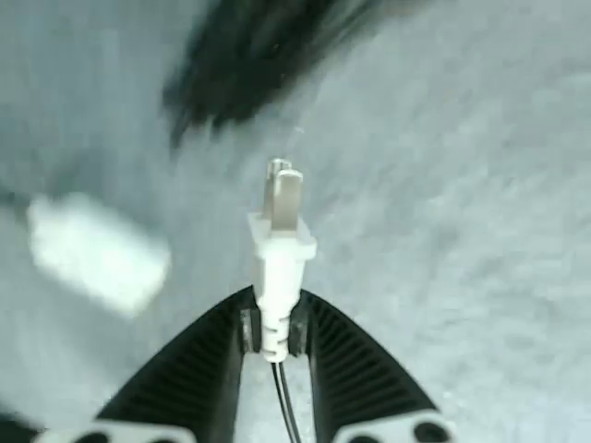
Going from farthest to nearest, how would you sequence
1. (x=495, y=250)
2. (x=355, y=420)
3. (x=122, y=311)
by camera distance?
(x=122, y=311), (x=495, y=250), (x=355, y=420)

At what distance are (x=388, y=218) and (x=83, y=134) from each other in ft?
0.415

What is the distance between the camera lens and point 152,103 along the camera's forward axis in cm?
15.7

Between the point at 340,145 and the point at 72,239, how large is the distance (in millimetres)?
114

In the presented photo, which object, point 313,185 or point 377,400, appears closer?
point 377,400

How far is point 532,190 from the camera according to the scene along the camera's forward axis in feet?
0.553

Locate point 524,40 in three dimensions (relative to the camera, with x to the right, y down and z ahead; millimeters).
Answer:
(76, -63, 145)

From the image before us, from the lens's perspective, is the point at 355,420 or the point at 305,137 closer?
the point at 355,420

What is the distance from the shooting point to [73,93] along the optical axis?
6.13 inches

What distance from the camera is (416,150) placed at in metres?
0.162

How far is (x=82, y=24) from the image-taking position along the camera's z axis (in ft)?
0.475

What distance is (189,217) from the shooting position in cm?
17.9

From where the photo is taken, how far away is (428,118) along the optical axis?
15.7 centimetres

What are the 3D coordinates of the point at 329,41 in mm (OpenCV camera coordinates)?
(8, -63, 145)

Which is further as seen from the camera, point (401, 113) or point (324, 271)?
point (324, 271)

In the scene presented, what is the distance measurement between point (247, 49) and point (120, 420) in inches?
4.75

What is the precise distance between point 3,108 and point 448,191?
0.581ft

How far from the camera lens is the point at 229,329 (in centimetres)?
10.7

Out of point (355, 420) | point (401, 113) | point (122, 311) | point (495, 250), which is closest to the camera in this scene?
point (355, 420)

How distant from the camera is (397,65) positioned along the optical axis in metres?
0.149

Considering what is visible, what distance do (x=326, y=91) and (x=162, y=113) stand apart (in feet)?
0.206

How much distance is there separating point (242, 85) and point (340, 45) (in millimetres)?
38

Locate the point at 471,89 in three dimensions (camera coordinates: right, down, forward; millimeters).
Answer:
(60, -48, 152)
